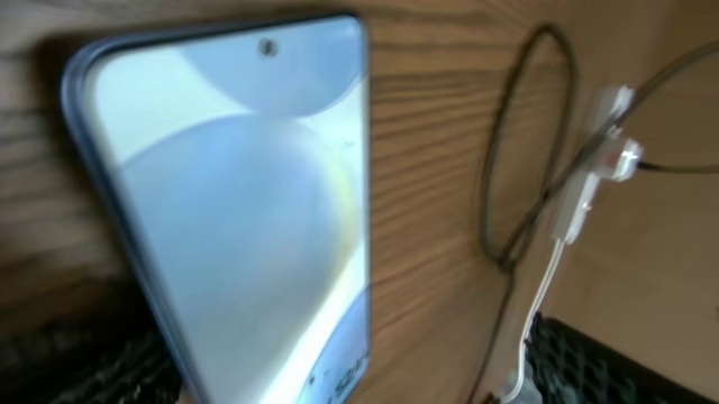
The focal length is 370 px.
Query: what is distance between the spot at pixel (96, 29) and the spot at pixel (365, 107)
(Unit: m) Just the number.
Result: 0.078
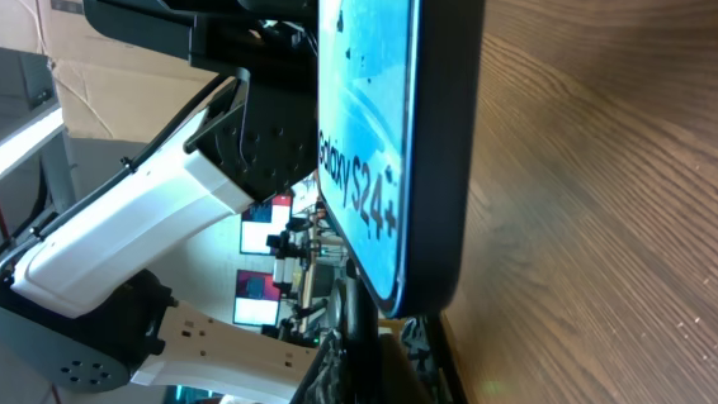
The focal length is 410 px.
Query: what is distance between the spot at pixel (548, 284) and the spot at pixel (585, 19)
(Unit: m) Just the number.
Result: 0.230
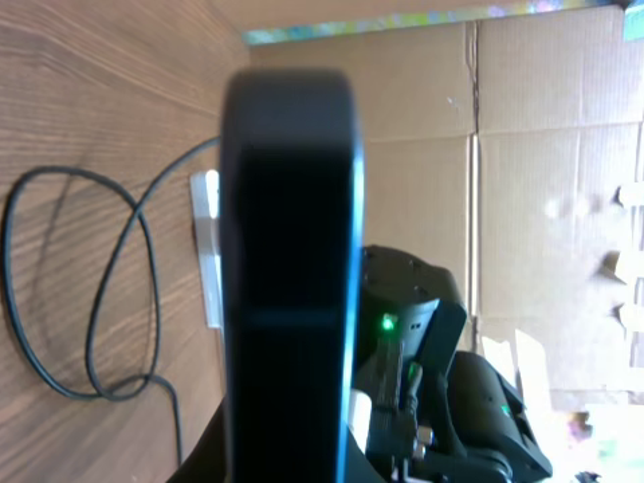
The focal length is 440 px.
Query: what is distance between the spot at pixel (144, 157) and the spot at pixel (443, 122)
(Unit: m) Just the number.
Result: 0.643
